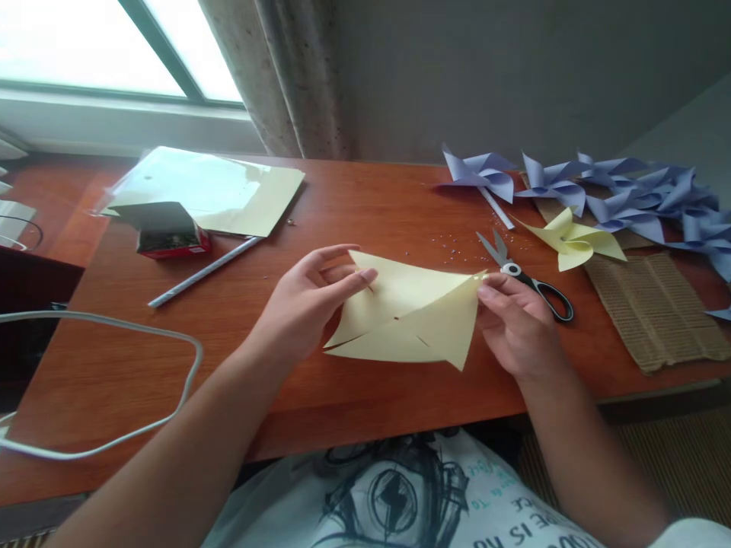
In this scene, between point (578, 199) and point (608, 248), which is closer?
point (608, 248)

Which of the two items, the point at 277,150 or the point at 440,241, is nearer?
the point at 440,241

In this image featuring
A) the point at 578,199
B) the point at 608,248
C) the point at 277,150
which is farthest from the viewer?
the point at 277,150

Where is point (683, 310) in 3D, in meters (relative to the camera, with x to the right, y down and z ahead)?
(0.488, 0.076, 0.290)

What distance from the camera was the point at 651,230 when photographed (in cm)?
32.4

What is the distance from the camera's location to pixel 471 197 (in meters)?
0.375

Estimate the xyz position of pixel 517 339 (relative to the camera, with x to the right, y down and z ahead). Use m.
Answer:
(0.125, 0.073, 0.182)

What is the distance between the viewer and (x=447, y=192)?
37.6cm

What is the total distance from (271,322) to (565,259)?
37.4 cm

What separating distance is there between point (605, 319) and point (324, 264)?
1.270ft

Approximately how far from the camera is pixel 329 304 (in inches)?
8.14

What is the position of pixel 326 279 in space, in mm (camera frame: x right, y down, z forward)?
(-37, 8, 254)

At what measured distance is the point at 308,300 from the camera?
204 mm

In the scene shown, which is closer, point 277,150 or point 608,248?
point 608,248

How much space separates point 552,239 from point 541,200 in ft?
0.361

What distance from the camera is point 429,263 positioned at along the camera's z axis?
1.045ft

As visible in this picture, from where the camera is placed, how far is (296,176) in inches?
14.19

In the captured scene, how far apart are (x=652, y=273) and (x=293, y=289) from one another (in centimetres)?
53.4

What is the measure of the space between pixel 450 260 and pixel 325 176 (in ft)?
0.844

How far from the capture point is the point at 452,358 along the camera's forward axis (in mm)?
231

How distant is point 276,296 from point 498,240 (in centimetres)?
30.3

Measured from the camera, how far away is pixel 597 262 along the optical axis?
31.7 cm

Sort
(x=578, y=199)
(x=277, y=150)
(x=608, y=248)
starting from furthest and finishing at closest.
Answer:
(x=277, y=150) → (x=578, y=199) → (x=608, y=248)
